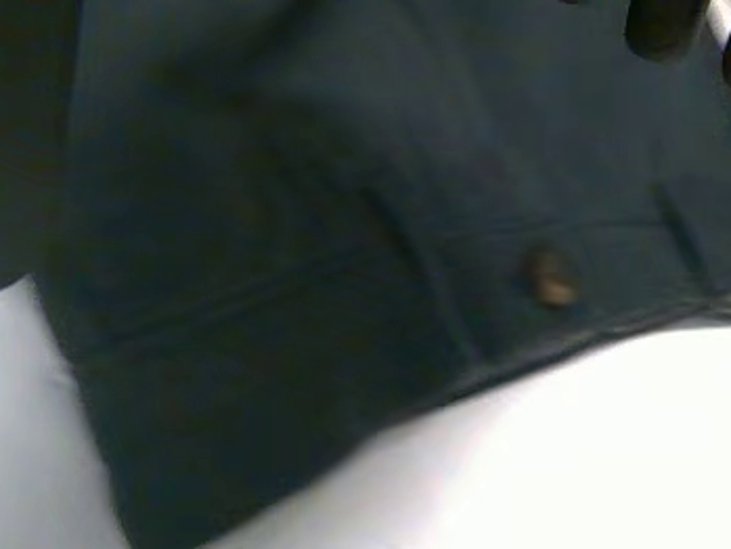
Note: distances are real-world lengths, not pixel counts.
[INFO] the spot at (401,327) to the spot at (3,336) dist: 10.0 centimetres.
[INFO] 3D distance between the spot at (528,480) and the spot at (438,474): 3.1 centimetres.
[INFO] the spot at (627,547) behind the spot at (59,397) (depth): 5.9 centimetres.
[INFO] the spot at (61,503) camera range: 16.3 centimetres.
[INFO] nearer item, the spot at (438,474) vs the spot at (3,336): The spot at (3,336).
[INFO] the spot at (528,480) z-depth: 22.7 centimetres.
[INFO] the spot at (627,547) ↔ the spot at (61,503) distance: 15.3 centimetres.
